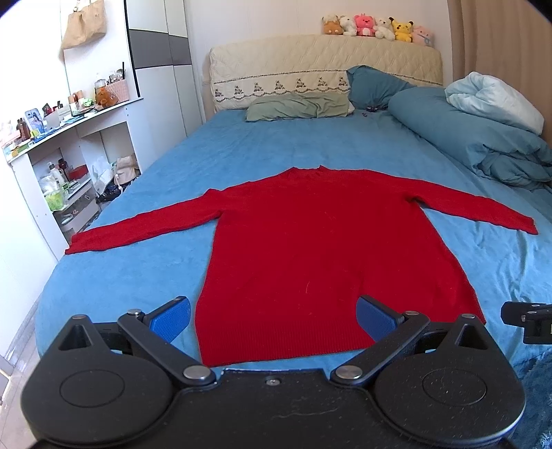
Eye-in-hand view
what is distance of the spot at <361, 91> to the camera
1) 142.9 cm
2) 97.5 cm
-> 1)
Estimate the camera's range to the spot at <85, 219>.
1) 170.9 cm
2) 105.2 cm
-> 2)
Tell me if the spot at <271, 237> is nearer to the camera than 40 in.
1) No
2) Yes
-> 2)
